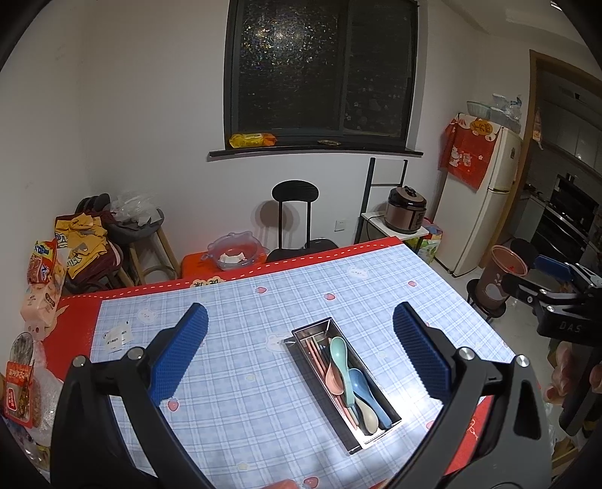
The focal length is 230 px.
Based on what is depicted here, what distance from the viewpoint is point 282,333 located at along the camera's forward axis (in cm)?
49.6

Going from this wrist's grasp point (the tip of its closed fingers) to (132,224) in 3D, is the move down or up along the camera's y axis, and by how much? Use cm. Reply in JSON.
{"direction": "up", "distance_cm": 11.5}

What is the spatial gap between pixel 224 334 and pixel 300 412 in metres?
0.243

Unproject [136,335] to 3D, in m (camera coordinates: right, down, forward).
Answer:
(-0.403, 0.229, 0.427)

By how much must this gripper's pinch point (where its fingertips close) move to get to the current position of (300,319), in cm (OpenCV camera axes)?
(0.0, 15.1, 40.1)

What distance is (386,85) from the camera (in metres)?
1.342

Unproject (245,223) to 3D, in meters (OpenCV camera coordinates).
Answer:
(-0.341, -0.109, 1.399)

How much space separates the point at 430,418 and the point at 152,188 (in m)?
1.450

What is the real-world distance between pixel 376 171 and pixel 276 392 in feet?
5.059

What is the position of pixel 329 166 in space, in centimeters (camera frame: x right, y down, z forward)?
(17.8, -47.2, 140.2)

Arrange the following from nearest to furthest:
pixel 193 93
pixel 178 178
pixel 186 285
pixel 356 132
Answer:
pixel 186 285 → pixel 193 93 → pixel 178 178 → pixel 356 132

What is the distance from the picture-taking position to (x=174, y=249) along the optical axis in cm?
127.7

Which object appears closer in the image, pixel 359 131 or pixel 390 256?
pixel 390 256

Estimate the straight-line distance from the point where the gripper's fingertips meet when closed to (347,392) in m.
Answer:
0.341

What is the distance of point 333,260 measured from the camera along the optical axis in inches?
28.54

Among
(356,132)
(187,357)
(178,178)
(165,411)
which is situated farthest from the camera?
(356,132)

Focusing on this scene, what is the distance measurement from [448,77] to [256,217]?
6.313 ft

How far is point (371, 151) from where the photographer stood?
4.750 feet

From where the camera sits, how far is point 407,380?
392 mm

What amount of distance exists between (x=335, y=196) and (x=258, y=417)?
1.408 metres

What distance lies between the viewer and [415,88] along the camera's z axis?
1.370m

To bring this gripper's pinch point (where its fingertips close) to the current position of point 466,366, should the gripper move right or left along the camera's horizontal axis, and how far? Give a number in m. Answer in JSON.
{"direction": "right", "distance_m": 0.057}

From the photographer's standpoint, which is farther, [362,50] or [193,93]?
[362,50]

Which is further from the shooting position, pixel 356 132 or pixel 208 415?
pixel 356 132

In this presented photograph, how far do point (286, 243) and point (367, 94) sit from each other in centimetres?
121.6

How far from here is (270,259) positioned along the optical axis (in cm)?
117.2

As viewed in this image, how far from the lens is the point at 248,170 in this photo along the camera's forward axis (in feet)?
4.034
